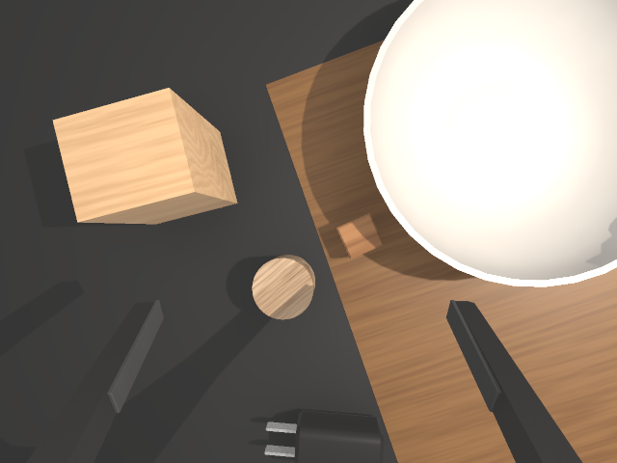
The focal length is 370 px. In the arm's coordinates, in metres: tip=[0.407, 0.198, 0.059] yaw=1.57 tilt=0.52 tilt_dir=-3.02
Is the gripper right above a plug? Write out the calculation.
Plug: pixel (331, 438)
Going straight down, the gripper lands at: (316, 274)
Gap right in the picture: about 0.008 m
Gap up in the picture: about -0.079 m
Picture right, in the arm's axes = (cos(yaw), sin(yaw)) = (cos(1.57), sin(1.57)) = (0.001, 1.000)
Picture up, in the arm's axes = (-sin(yaw), cos(yaw)) = (-1.000, 0.001)
Move = gap right * picture right + gap up * picture up = 0.008 * (0.001, 1.000) + (-0.079) * (-1.000, 0.001) = (0.079, 0.008) m
Target = tip + move = (0.407, 0.198) + (0.079, 0.008) = (0.486, 0.206) m
Length of the move = sqrt(0.079^2 + 0.008^2) = 0.079 m
Lined up (within 0.02 m)? 0.079 >= 0.02, so no
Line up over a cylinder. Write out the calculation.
Cylinder: pixel (283, 286)
Going straight down, the gripper lands at: (316, 274)
Gap right in the picture: about -0.015 m
Gap up in the picture: about -0.003 m
Picture right, in the arm's axes = (cos(yaw), sin(yaw)) = (cos(1.57), sin(1.57)) = (0.001, 1.000)
Picture up, in the arm's axes = (-sin(yaw), cos(yaw)) = (-1.000, 0.001)
Move = gap right * picture right + gap up * picture up = -0.015 * (0.001, 1.000) + (-0.003) * (-1.000, 0.001) = (0.003, -0.015) m
Target = tip + move = (0.407, 0.198) + (0.003, -0.015) = (0.410, 0.183) m
Length of the move = sqrt(0.003^2 + (-0.015)^2) = 0.015 m
Lined up already (within 0.02 m)? 0.015 < 0.02, so yes
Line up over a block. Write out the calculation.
Block: pixel (360, 235)
Going straight down, the gripper lands at: (316, 274)
Gap right in the picture: about 0.023 m
Gap up in the picture: about 0.022 m
Picture right, in the arm's axes = (cos(yaw), sin(yaw)) = (cos(1.57), sin(1.57)) = (0.001, 1.000)
Picture up, in the arm's axes = (-sin(yaw), cos(yaw)) = (-1.000, 0.001)
Move = gap right * picture right + gap up * picture up = 0.023 * (0.001, 1.000) + 0.022 * (-1.000, 0.001) = (-0.022, 0.023) m
Target = tip + move = (0.407, 0.198) + (-0.022, 0.023) = (0.385, 0.221) m
Length of the move = sqrt((-0.022)^2 + 0.023^2) = 0.032 m
Lined up already (within 0.02 m)? 0.032 >= 0.02, so no
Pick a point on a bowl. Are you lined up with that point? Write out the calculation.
Bowl: pixel (500, 135)
Going straight down, the gripper lands at: (316, 274)
Gap right in the picture: about 0.098 m
Gap up in the picture: about 0.076 m
Picture right, in the arm's axes = (cos(yaw), sin(yaw)) = (cos(1.57), sin(1.57)) = (0.001, 1.000)
Picture up, in the arm's axes = (-sin(yaw), cos(yaw)) = (-1.000, 0.001)
Move = gap right * picture right + gap up * picture up = 0.098 * (0.001, 1.000) + 0.076 * (-1.000, 0.001) = (-0.076, 0.098) m
Target = tip + move = (0.407, 0.198) + (-0.076, 0.098) = (0.331, 0.296) m
Length of the move = sqrt((-0.076)^2 + 0.098^2) = 0.124 m
Lined up (within 0.02 m)? 0.124 >= 0.02, so no
